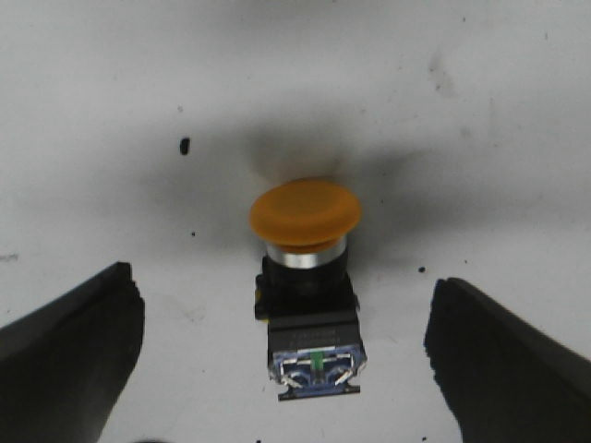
The estimated depth of the point at [317, 90] from the camera is 16.0 cm.
The estimated depth of the point at [198, 321] from the camera is 19.2 cm.
The estimated depth of the point at [486, 79] from the camera is 16.2 cm.
The estimated depth of the point at [413, 295] from the camera is 19.4 cm.
The estimated depth of the point at [140, 89] from the camera is 15.7 cm.
The estimated depth of the point at [221, 145] from the camera is 16.5 cm.
